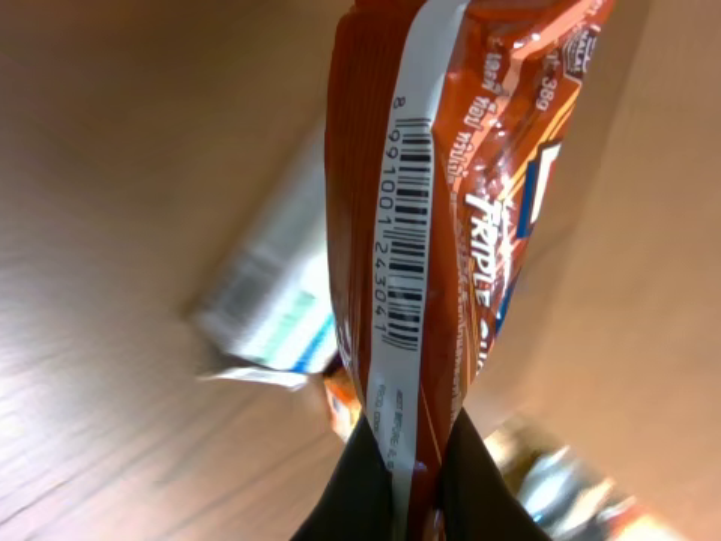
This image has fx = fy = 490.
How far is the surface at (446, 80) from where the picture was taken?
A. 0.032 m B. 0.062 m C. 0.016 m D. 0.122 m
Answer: B.
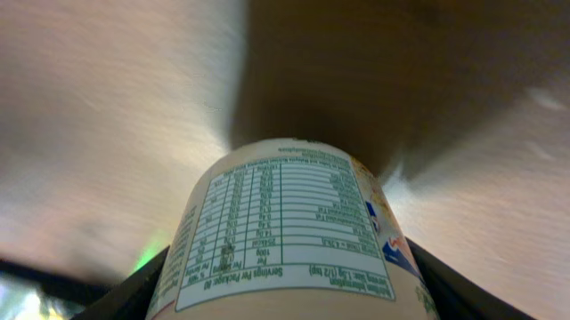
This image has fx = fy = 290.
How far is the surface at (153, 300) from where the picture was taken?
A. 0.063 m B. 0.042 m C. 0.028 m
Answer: A.
